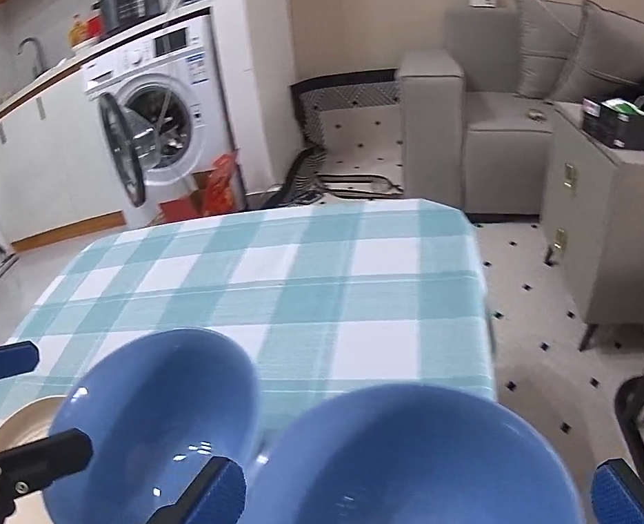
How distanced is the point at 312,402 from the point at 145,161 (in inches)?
58.15

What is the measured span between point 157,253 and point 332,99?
1.555 meters

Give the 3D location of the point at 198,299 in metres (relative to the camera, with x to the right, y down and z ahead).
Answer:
(-0.151, 0.040, 0.498)

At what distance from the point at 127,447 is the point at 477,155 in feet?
3.970

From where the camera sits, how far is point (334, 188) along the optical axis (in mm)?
1781

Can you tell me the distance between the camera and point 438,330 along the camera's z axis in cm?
37.5

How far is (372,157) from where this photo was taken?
2.027 metres

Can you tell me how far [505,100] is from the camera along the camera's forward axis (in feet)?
4.712

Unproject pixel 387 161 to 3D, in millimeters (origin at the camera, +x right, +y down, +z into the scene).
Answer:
(293, -482, 1959)

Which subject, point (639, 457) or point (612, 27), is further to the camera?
point (612, 27)

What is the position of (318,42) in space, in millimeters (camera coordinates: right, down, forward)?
(-69, -1049, 1833)

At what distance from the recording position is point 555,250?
3.140ft

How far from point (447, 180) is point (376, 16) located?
0.984m

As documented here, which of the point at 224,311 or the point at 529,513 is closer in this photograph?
the point at 529,513

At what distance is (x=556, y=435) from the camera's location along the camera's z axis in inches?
26.72

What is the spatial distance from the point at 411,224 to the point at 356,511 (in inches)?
15.35

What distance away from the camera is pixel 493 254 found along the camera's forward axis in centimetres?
121.4

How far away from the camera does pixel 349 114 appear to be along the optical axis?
6.507 feet

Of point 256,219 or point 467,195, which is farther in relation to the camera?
point 467,195

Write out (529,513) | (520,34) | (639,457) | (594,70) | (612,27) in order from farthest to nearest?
(520,34)
(594,70)
(612,27)
(639,457)
(529,513)

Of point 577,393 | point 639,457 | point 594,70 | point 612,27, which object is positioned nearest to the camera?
point 639,457

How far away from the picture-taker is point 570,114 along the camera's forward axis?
808 mm

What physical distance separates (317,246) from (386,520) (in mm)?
366
